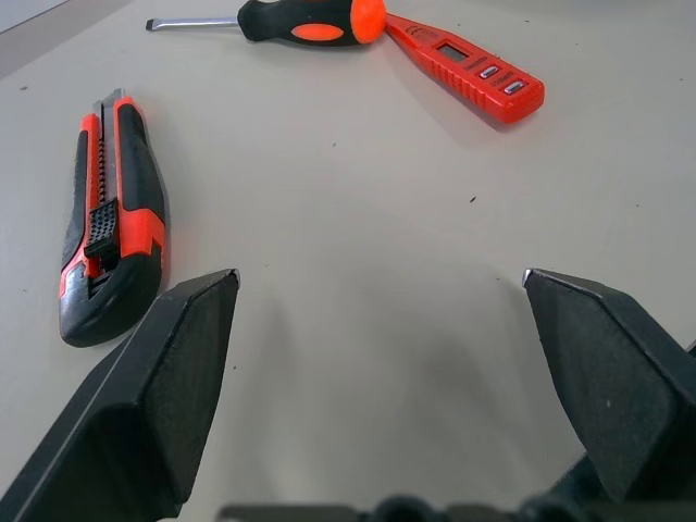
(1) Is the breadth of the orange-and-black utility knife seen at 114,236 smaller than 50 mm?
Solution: Yes.
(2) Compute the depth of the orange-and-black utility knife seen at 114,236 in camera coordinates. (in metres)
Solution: 0.132
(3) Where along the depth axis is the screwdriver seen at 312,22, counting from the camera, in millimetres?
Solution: 196
